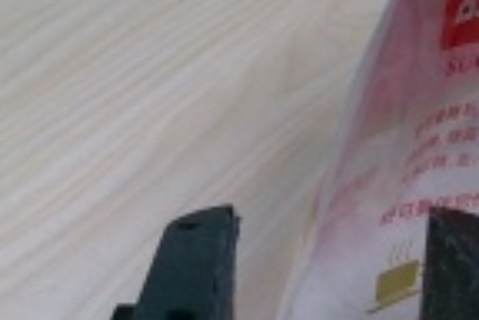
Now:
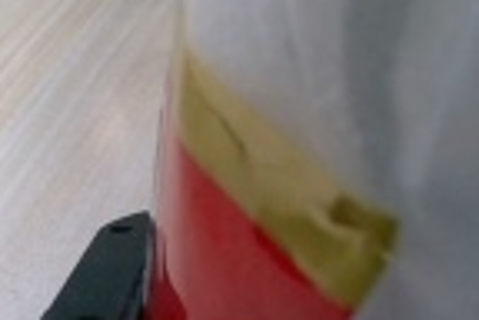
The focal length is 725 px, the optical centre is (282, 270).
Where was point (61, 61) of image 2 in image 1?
[275, 184]
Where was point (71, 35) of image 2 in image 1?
[285, 165]
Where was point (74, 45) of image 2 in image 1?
[286, 173]
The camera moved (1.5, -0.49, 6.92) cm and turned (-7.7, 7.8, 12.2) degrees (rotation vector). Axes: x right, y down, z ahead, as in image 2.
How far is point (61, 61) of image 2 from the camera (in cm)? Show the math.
In image 1: (275, 184)
Lens distortion: small
Without the rotation = (275, 184) rotated by (7.7, -7.8, -12.2) degrees = (145, 96)
Disparity in x = 145 − 61 = 84 px
Pixels from centre = 145 − 282 = -137 px
Depth = (focal length × move right − pixels from centre × move ahead) ÷ disparity = (725 × 1.5 − (-137) × 6.92) ÷ 84 = (1087.5 − (-948.04)) ÷ 84 = 2035.54 ÷ 84 = 24.2 cm
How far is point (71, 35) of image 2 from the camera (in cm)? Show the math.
In image 1: (285, 165)
Lens distortion: small
Without the rotation = (285, 165) rotated by (7.7, -7.8, -12.2) degrees = (151, 74)
Disparity in x = 151 − 71 = 80 px
Pixels from centre = 151 − 282 = -131 px
Depth = (focal length × move right − pixels from centre × move ahead) ÷ disparity = (725 × 1.5 − (-131) × 6.92) ÷ 80 = (1087.5 − (-906.52)) ÷ 80 = 1994.02 ÷ 80 = 24.9 cm
